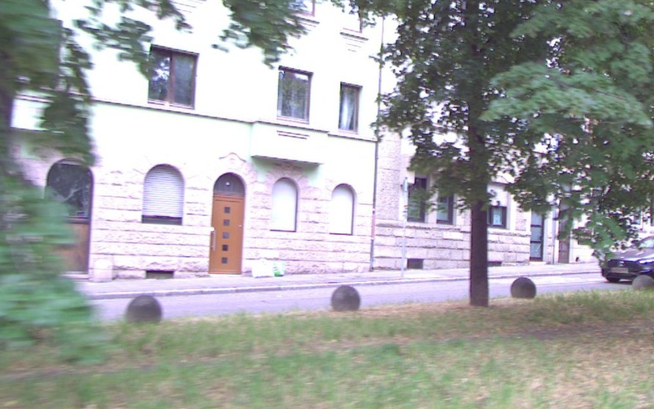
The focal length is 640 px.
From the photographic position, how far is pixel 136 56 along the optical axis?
154 inches

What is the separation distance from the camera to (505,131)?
8.42 metres

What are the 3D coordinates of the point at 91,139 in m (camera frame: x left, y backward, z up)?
(1.58, -4.35, 0.42)

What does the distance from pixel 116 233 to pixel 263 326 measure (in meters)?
10.8

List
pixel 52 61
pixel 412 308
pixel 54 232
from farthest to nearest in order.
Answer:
pixel 412 308, pixel 52 61, pixel 54 232

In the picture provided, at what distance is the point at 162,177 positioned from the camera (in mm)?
18170

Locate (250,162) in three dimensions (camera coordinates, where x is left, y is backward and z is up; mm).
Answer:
(2265, -19270, 1198)

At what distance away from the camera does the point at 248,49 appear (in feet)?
14.0

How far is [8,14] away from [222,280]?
50.0 feet

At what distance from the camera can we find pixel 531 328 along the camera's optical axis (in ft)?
26.9

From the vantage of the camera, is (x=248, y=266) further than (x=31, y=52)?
Yes

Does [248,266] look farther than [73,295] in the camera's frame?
Yes

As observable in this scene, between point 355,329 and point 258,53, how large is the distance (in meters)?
4.20

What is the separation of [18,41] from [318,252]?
59.3 feet

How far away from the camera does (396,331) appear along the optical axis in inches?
301

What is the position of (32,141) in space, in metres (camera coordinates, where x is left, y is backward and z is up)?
(1.65, -3.62, 0.34)

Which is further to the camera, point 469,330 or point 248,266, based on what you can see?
point 248,266

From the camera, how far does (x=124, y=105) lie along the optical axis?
17510 mm

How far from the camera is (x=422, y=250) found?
889 inches

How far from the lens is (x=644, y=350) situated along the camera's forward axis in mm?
6757

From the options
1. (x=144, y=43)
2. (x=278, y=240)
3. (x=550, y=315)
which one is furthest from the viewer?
(x=278, y=240)

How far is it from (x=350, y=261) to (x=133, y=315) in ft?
42.2

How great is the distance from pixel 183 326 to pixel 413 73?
4.29 m
